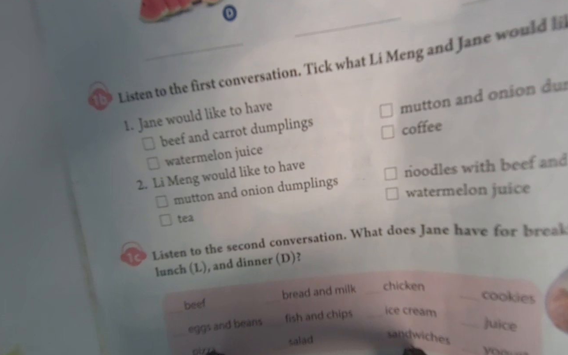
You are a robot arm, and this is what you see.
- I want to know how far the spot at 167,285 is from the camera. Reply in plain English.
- The camera is separated from the spot at 167,285 by 0.110 meters.
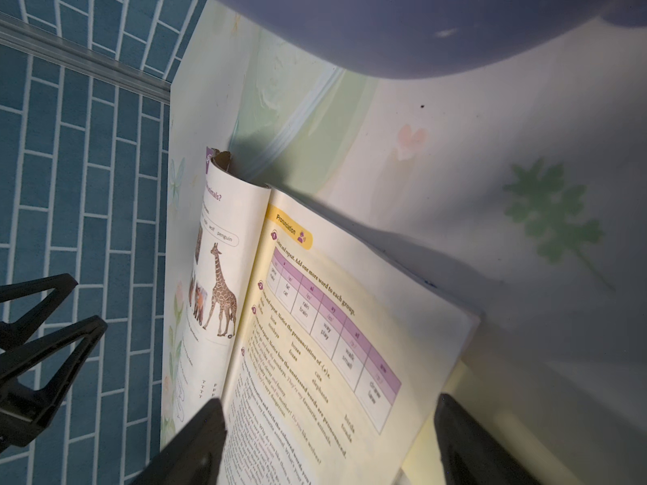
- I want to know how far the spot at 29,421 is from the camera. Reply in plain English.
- The camera is separated from the spot at 29,421 by 0.178 meters.
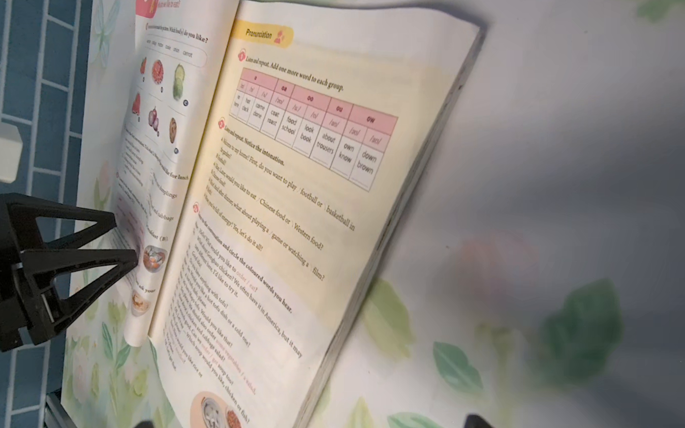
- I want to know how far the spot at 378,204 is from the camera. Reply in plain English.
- The camera is separated from the spot at 378,204 by 0.156 meters.
